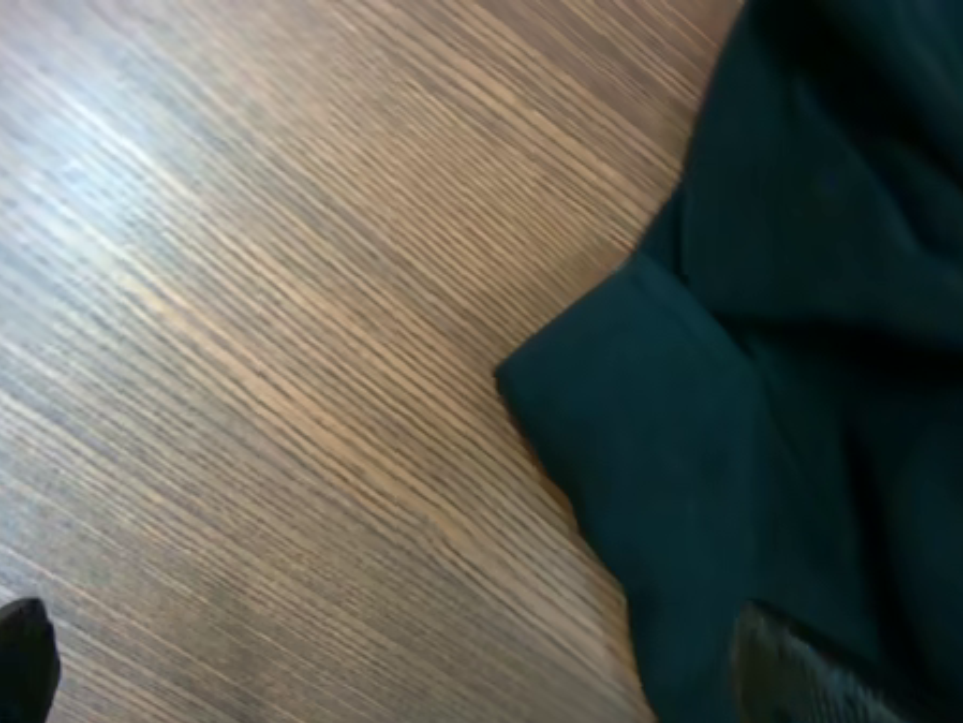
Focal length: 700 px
### how far left or right do the fingers have to go to be in line with the black garment located at 794,404
Reply in plain English.
Measured sideways from the fingers, the position of the black garment located at 794,404 is 122mm right.

### How far away along the pointing direction is the black garment located at 794,404 from the gripper fingertips? Reply in plain English.
The forward offset of the black garment located at 794,404 from the gripper's fingertips along the approach axis is 118mm.

